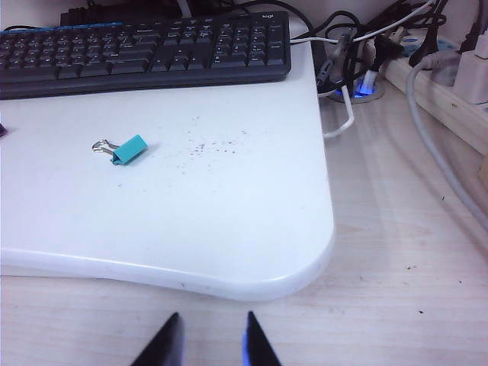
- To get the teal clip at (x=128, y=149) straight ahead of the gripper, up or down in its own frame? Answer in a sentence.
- The gripper should go down.
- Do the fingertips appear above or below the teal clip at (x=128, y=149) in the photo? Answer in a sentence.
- The fingertips appear below the teal clip at (x=128, y=149) in the photo.
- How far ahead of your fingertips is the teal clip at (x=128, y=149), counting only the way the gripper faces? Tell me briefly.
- 0.176m more.
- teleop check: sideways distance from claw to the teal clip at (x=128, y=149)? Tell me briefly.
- 0.087m to the left, more or less.
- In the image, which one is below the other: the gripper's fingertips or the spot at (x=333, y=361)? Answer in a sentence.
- The spot at (x=333, y=361) appears below the gripper's fingertips in the image.
